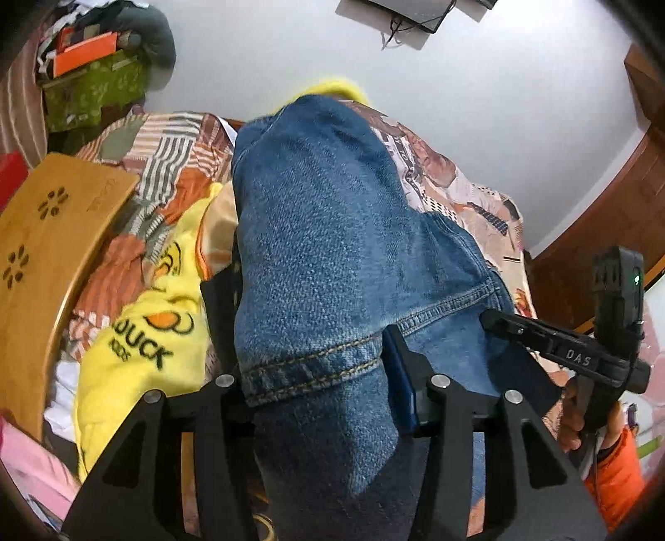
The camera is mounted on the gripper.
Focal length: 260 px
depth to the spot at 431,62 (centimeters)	81
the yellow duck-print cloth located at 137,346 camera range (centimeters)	16
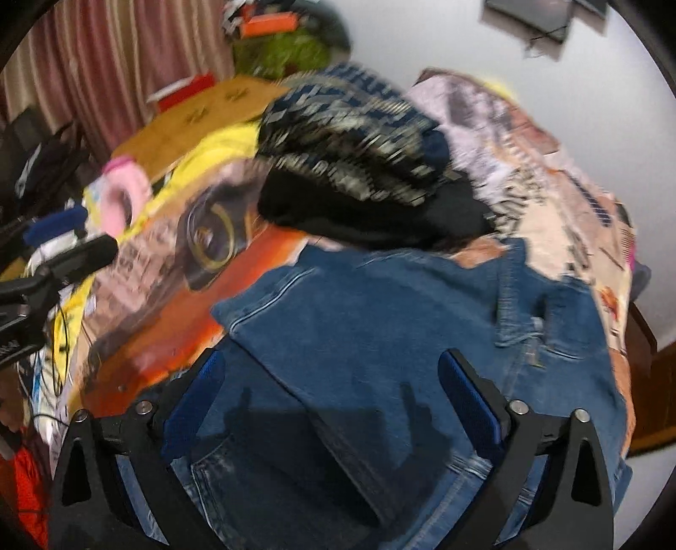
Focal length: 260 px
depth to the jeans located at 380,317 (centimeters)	21
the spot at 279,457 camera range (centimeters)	13
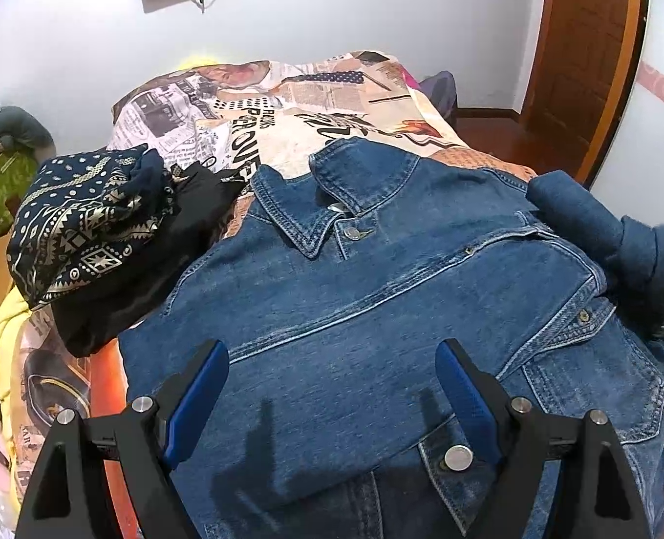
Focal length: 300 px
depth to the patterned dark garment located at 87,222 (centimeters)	19
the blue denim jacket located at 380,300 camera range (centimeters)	21
